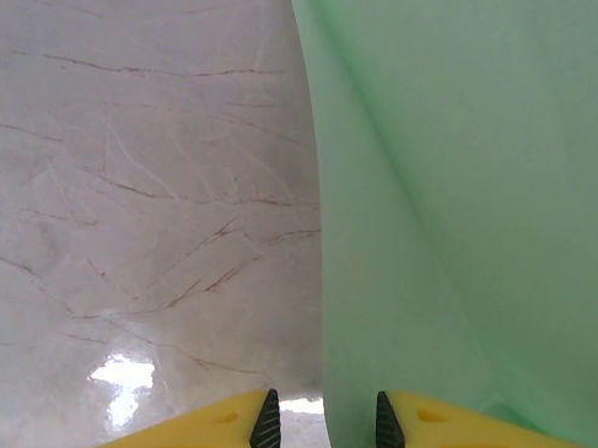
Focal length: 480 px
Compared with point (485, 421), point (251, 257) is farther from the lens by 3.0 centimetres.
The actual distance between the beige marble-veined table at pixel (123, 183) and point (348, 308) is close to 5.3 centimetres.
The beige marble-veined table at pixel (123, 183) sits 9.8 centimetres from the camera.
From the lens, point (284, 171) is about 10.0 centimetres away.
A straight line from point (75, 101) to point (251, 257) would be 4.6 centimetres long.
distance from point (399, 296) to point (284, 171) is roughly 3.7 centimetres
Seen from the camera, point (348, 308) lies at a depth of 10.4 centimetres.
